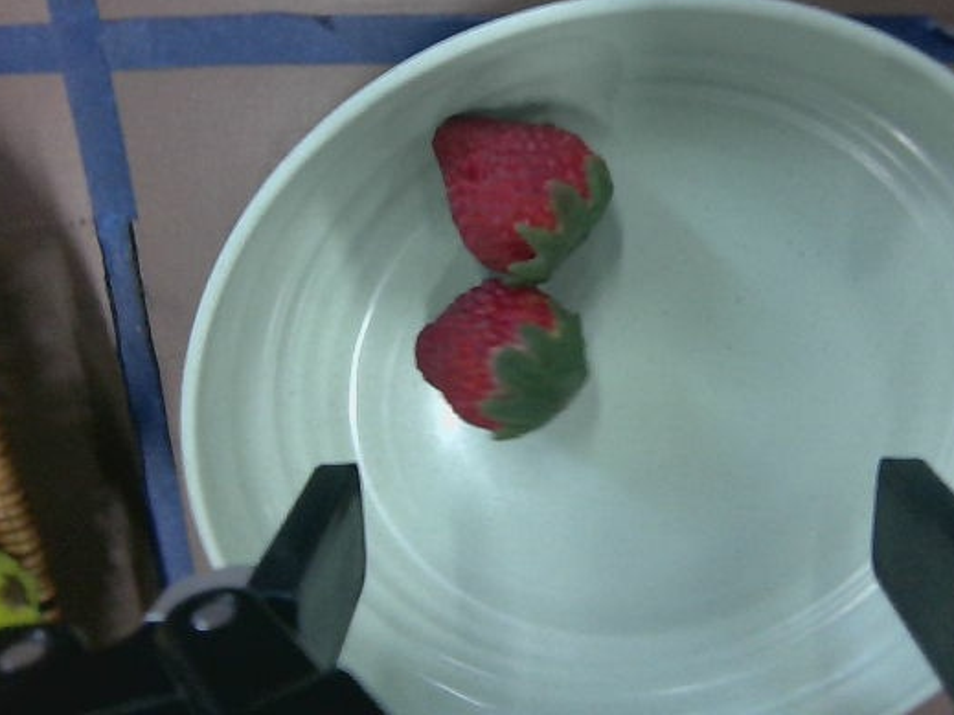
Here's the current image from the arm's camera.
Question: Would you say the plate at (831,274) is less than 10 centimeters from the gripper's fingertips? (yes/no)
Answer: yes

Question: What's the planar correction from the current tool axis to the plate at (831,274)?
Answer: right: 4.9 centimeters, up: 3.1 centimeters

